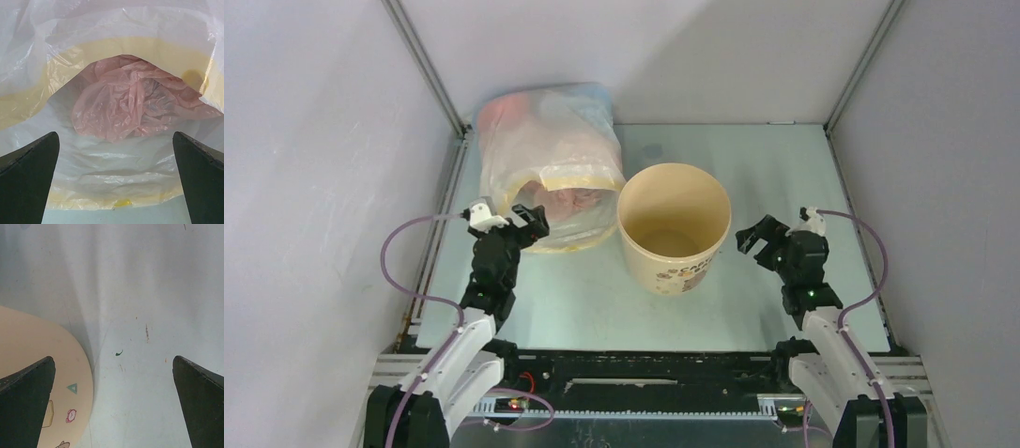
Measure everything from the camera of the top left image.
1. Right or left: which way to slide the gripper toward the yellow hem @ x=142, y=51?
Right.
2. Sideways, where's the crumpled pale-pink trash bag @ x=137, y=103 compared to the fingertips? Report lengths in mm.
Right by 35 mm.
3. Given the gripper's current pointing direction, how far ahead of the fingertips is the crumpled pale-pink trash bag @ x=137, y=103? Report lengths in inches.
Roughly 5.3 in.
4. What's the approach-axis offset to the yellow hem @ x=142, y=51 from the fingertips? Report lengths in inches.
Roughly 2.8 in.
